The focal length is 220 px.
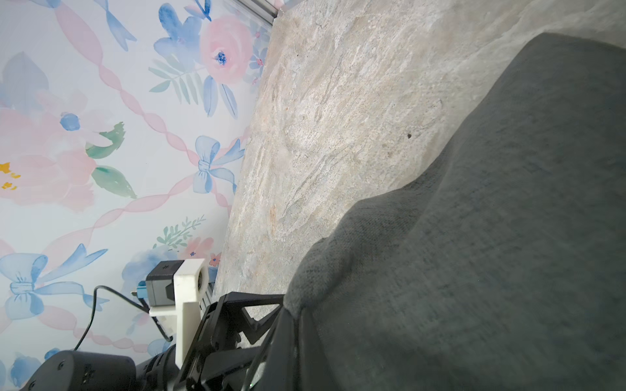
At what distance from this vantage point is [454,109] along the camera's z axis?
0.194m

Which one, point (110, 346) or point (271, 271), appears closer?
point (271, 271)

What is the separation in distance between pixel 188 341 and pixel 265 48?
622 mm

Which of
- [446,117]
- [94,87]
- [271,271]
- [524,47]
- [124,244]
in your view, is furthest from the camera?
[124,244]

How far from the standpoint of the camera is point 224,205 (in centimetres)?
64.2

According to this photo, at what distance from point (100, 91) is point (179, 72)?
15.5 cm

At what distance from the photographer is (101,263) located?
1.688 feet

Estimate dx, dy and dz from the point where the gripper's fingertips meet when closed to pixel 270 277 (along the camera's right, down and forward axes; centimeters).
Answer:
(-5.2, 8.3, 29.0)

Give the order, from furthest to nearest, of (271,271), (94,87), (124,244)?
(124,244) → (94,87) → (271,271)

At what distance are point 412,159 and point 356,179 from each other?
0.067 meters

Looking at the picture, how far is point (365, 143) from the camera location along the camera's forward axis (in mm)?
261

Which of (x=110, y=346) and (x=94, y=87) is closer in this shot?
(x=94, y=87)

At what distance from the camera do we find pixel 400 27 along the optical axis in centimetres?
24.5

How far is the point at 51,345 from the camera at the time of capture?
0.508m

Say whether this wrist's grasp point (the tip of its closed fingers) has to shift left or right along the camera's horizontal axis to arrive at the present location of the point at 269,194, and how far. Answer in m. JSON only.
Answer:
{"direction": "left", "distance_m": 0.058}

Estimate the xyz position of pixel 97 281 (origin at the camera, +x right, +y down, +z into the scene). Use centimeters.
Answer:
(-47.8, 19.1, 52.2)

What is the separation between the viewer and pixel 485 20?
0.604ft

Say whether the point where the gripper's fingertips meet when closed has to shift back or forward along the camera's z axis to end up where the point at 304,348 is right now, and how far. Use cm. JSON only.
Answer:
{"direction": "back", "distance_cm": 2.4}

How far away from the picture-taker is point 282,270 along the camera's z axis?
35.8cm

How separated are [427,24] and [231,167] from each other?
1.717 ft

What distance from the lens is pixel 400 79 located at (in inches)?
9.33

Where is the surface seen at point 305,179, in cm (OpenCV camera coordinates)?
(0.9, -2.4, 34.1)

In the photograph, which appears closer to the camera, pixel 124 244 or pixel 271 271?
pixel 271 271

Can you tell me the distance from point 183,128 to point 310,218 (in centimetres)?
41.0

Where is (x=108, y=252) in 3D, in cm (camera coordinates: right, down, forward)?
(-44.8, 12.5, 51.7)

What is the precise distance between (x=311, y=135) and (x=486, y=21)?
0.706ft

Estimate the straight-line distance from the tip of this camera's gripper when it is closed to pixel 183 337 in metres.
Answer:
0.141
